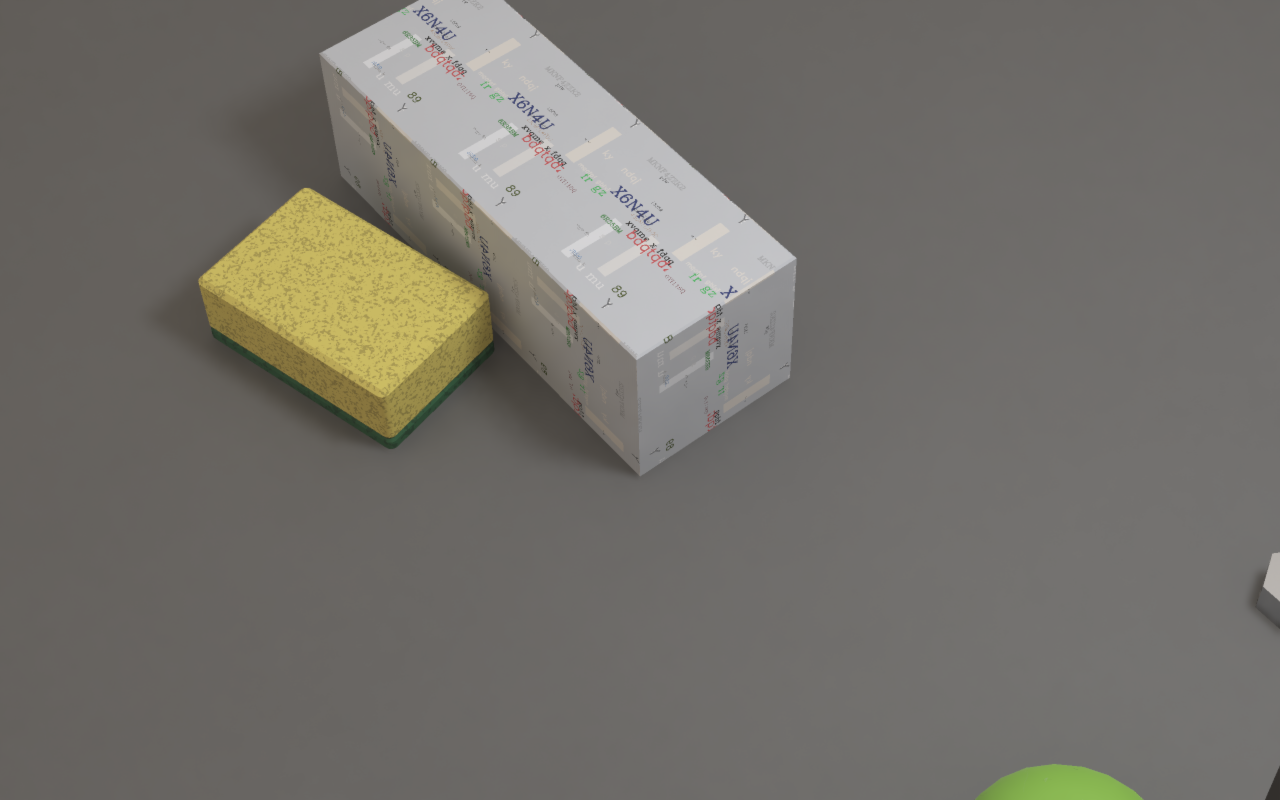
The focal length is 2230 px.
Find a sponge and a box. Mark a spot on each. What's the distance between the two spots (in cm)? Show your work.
Sponge: pixel (348, 316), depth ≈ 82.6 cm
Box: pixel (564, 221), depth ≈ 80.4 cm
Difference in the image plane ≈ 8.7 cm
Depth difference = 82.6 - 80.4 = 2.2 cm
Distance = √(difference in the image plane² + depth difference²) = √(8.7² + 2.2²) = 9.0 cm
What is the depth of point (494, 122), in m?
0.836
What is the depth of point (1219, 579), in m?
0.789
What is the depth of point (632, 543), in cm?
80.3
